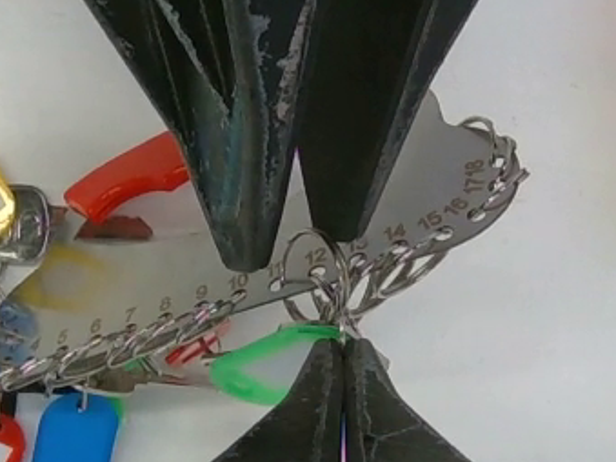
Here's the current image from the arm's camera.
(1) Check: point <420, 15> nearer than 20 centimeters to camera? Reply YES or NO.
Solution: YES
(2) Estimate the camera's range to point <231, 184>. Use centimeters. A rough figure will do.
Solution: About 12 centimeters
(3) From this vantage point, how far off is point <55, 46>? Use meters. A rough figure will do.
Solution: About 0.24 meters
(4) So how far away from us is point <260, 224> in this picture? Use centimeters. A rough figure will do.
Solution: About 13 centimeters
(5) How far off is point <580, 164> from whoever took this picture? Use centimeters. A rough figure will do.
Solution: About 34 centimeters
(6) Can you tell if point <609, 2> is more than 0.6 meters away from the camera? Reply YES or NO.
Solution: NO
